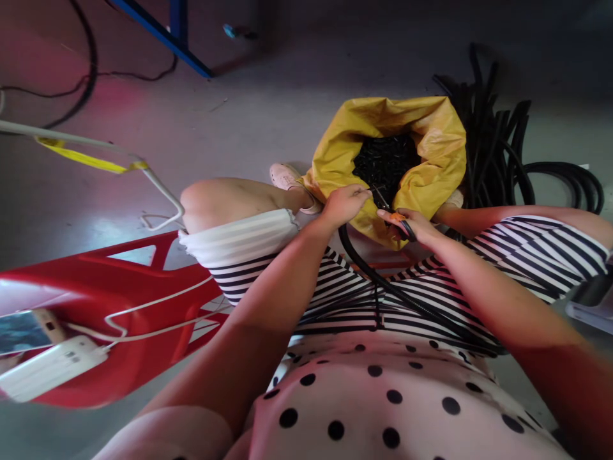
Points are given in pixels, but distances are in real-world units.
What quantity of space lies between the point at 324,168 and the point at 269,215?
29.0 cm

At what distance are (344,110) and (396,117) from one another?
0.15 metres

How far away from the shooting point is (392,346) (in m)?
0.23

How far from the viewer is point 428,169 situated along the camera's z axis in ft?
1.60

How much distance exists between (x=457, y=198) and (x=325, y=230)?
56.4 centimetres

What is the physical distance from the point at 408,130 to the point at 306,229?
58.0 centimetres

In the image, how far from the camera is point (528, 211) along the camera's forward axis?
279mm

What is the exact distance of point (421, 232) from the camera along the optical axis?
12.01 inches

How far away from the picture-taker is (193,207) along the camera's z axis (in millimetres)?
334

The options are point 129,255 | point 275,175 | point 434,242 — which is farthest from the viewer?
point 129,255

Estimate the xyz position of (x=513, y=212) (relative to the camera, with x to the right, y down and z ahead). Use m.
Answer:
(0.398, -0.046, 0.302)

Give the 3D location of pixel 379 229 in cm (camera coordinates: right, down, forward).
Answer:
(19.1, -0.2, 51.2)

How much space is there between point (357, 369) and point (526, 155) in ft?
3.16

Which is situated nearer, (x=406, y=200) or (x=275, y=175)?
(x=406, y=200)

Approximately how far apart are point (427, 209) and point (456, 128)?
0.976ft

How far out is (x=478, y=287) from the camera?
0.23m

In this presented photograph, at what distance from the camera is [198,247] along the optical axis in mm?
339

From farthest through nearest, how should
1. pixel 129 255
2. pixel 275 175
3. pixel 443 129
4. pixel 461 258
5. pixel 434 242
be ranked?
pixel 129 255
pixel 275 175
pixel 443 129
pixel 434 242
pixel 461 258

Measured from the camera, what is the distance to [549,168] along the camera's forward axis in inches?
21.21

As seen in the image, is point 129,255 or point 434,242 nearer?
point 434,242

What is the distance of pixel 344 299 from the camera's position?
35.2 centimetres

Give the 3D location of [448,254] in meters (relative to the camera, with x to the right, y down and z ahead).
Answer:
(0.224, 0.054, 0.279)

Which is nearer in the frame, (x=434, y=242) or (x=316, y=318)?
(x=434, y=242)
